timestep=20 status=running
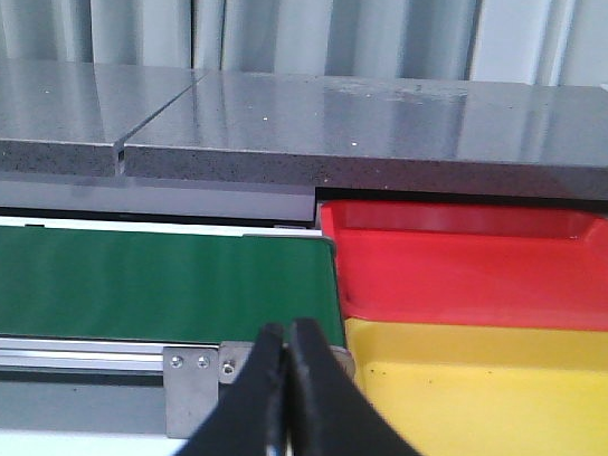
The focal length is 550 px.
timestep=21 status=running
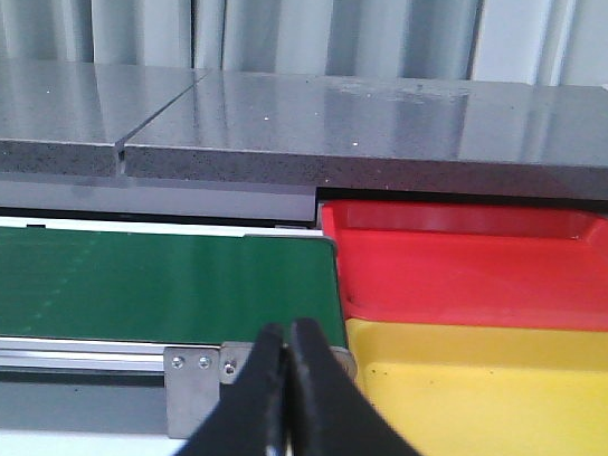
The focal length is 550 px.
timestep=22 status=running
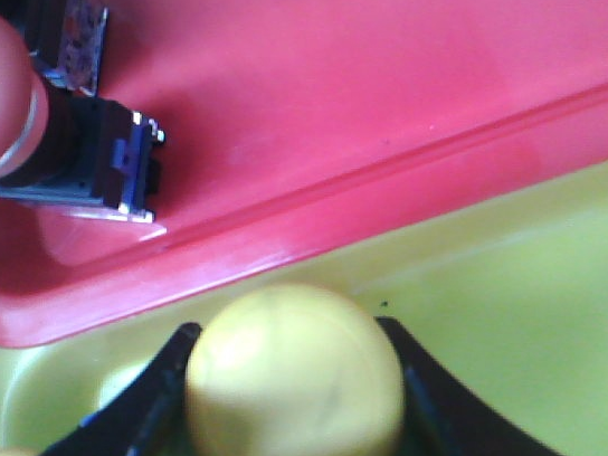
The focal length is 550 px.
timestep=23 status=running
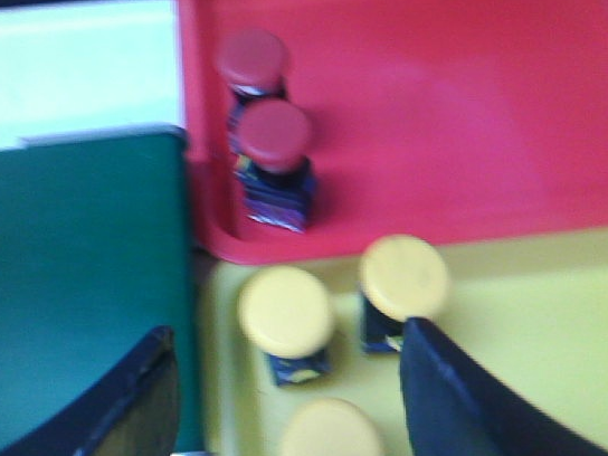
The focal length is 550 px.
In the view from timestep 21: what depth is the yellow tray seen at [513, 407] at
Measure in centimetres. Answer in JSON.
{"value_cm": 39.0}

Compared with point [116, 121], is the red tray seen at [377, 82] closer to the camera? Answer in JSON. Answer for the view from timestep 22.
{"value": false}

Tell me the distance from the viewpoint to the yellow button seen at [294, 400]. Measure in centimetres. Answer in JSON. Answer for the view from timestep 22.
{"value_cm": 8.9}

